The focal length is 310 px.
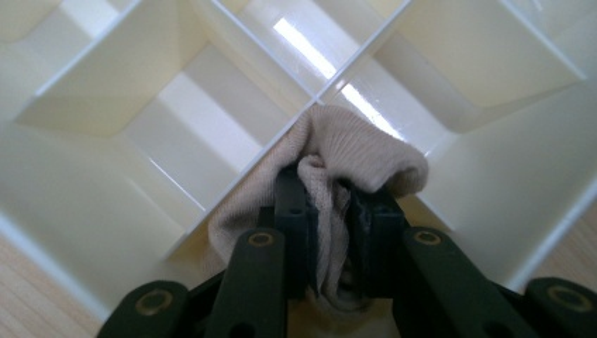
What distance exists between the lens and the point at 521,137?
102 millimetres

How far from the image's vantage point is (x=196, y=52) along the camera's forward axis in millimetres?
132

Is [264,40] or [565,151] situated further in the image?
[264,40]

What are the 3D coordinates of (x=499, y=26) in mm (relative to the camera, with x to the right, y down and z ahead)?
(67, -47, 101)

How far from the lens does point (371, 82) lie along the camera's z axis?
138 mm

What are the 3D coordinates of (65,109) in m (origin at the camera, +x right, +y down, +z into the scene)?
(-0.075, -0.019, 0.097)

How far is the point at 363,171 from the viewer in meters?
0.081

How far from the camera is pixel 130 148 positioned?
0.431 ft

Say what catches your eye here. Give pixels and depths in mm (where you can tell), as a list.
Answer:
- white divided box [85,175]: 92 mm
- beige knitted cloth [352,151]

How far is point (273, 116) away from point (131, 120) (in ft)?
0.201

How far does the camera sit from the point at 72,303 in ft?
0.428

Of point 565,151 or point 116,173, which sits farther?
point 116,173

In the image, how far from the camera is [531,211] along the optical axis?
0.074m

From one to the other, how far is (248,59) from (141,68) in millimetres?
40

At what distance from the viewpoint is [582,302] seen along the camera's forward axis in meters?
0.052

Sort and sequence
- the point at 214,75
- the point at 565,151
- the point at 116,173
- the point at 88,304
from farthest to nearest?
the point at 214,75 > the point at 116,173 > the point at 565,151 > the point at 88,304

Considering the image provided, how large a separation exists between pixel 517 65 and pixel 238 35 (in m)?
0.097

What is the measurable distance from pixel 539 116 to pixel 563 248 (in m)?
0.083
